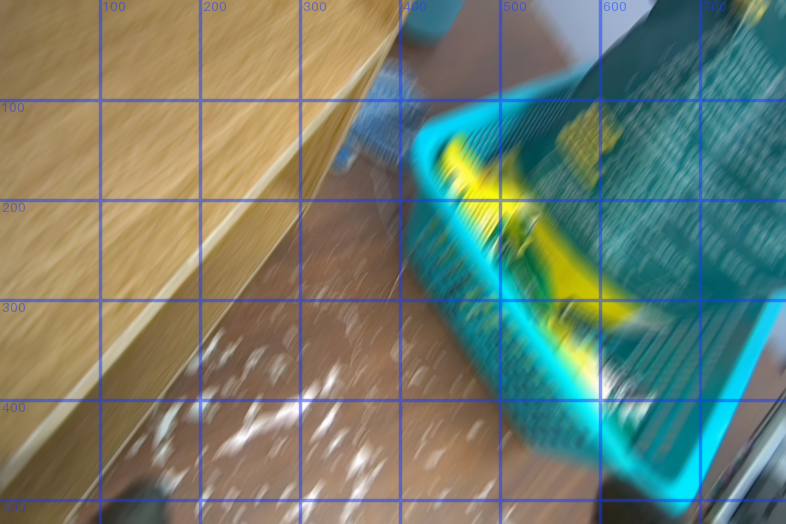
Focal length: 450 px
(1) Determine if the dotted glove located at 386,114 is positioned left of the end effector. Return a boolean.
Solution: false
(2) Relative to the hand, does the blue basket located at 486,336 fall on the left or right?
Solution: Right for the blue basket located at 486,336.
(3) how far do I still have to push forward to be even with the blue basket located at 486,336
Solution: About 20.3cm.
